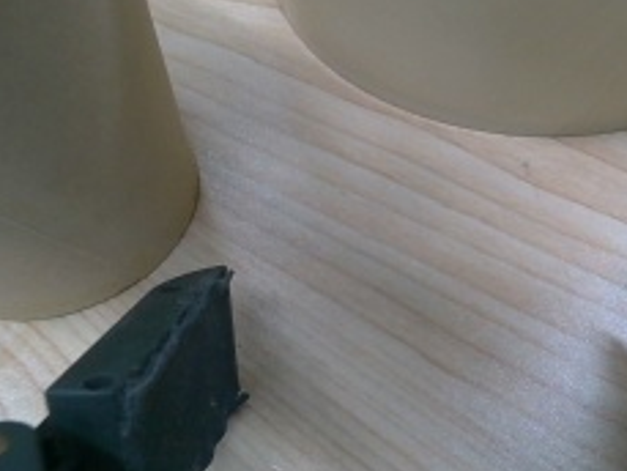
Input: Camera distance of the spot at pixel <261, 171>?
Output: I'd estimate 13.0 centimetres.
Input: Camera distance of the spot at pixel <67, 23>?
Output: I'd estimate 7.8 centimetres.
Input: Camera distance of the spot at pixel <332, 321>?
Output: I'd estimate 11.0 centimetres.
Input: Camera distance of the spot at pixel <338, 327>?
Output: I'd estimate 10.9 centimetres.
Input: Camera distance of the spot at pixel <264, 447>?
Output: I'd estimate 9.9 centimetres.
